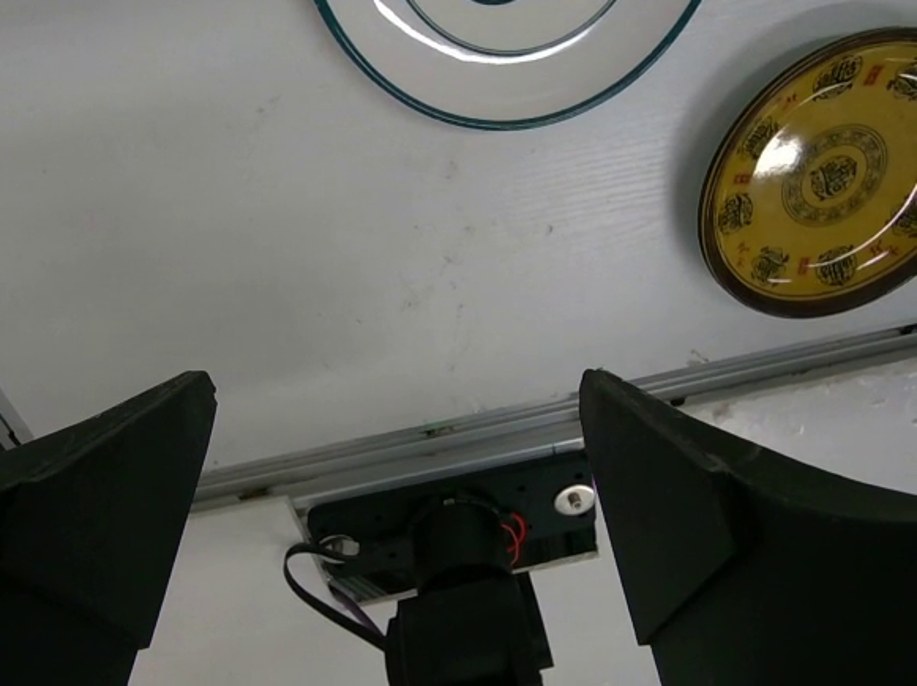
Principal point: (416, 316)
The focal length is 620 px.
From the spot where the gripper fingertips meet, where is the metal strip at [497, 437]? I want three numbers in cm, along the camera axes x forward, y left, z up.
[25.6, -5.9, -6.3]
